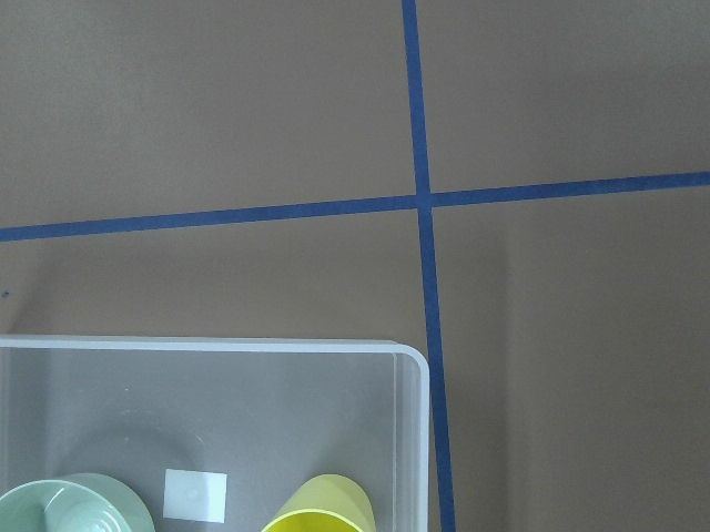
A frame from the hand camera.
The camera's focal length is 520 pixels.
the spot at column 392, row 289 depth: 36.6 centimeters
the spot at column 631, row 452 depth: 35.1 centimeters
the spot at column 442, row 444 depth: 35.9 centimeters
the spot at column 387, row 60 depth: 37.1 centimeters
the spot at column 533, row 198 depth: 36.1 centimeters
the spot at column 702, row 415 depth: 34.8 centimeters
